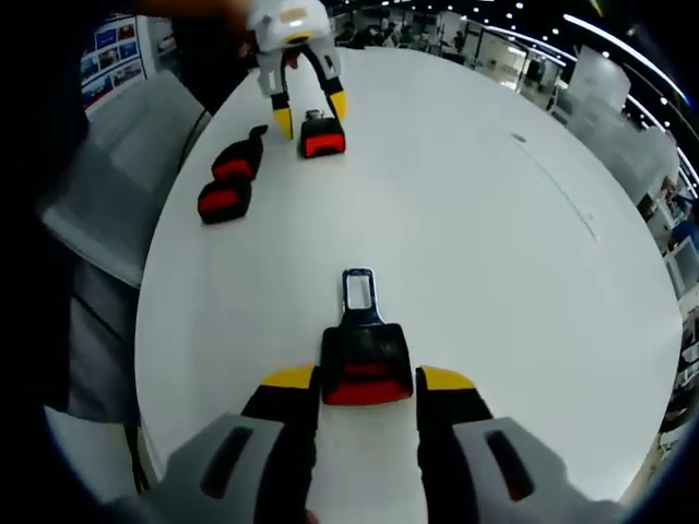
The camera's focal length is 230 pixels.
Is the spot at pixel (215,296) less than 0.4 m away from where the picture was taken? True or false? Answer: true
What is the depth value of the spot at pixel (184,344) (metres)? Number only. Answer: 0.140
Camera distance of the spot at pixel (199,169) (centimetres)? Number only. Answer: 25.4
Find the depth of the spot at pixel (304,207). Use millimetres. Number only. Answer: 209
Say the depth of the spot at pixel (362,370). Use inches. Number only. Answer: 4.3
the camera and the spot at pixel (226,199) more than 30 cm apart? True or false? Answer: false
